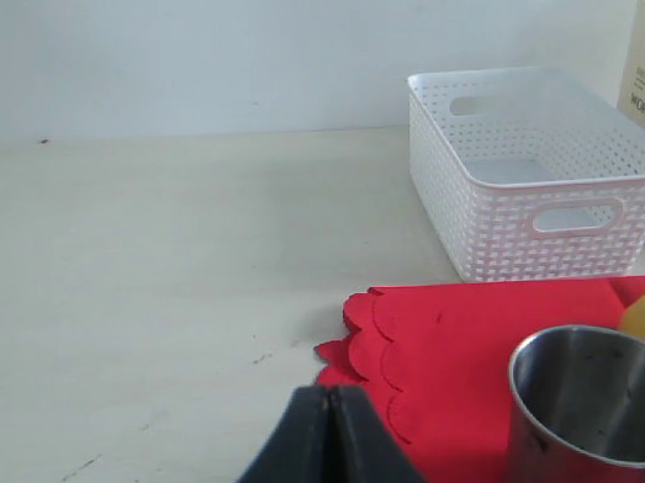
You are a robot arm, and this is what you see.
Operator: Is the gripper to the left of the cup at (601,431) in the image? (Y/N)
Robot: Y
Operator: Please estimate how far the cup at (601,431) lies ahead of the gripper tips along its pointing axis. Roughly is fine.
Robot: 6 inches
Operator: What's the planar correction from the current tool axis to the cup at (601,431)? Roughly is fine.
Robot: 5 inches right, 4 inches down
